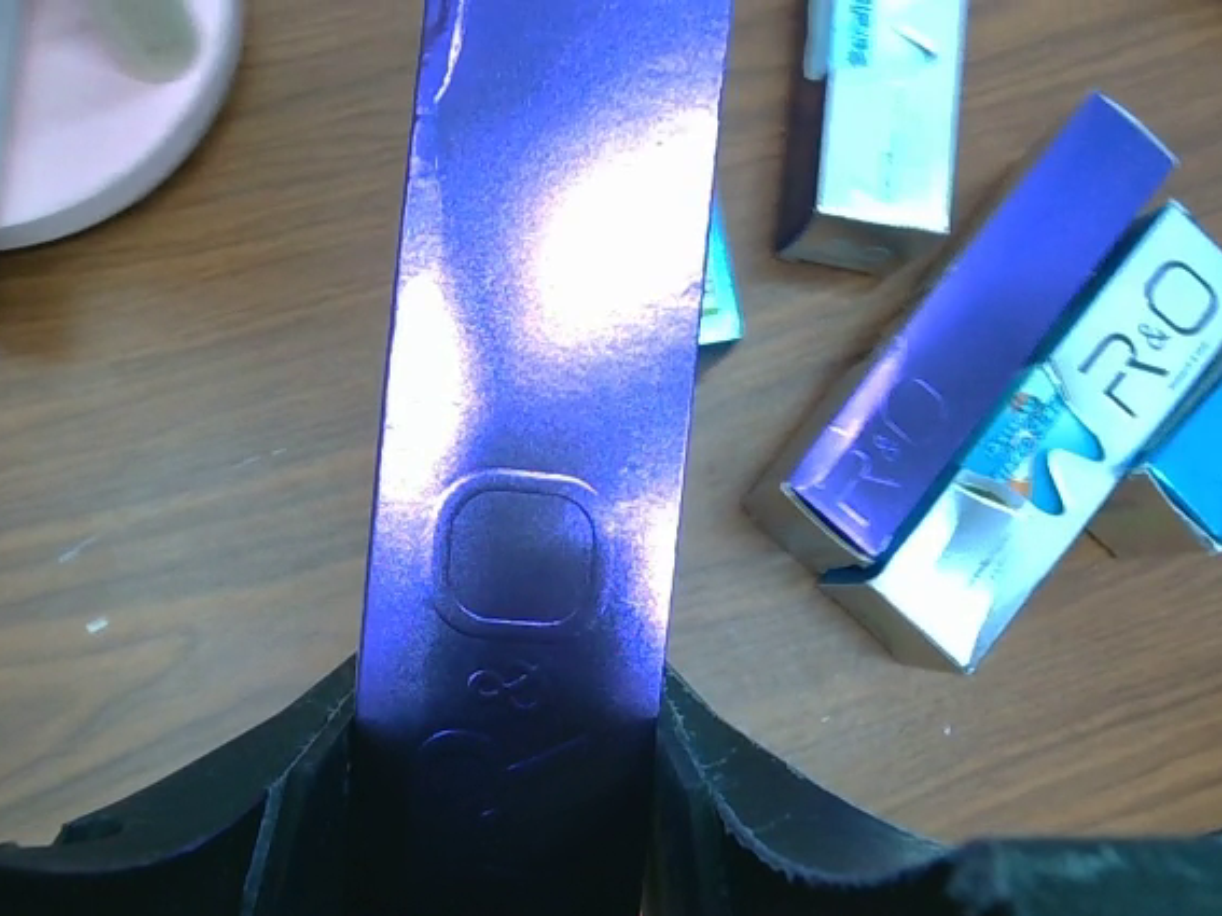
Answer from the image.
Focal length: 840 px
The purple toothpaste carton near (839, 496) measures 0.042 meters across.
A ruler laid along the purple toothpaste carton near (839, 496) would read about 0.193 meters.
